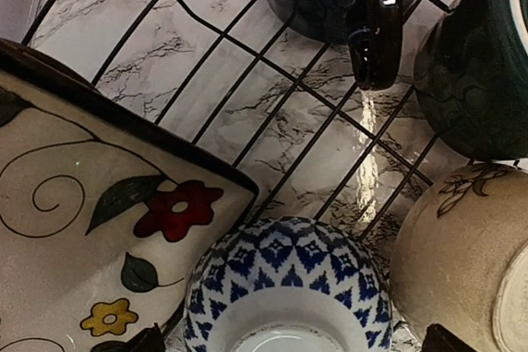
To get the teal mug at (498, 62) farther from the gripper, should someone slide it right or left in the camera image?
Answer:
right
For someone standing in front of the camera and facing it, is the beige bowl at (485, 263) to their right or left?
Answer:
left
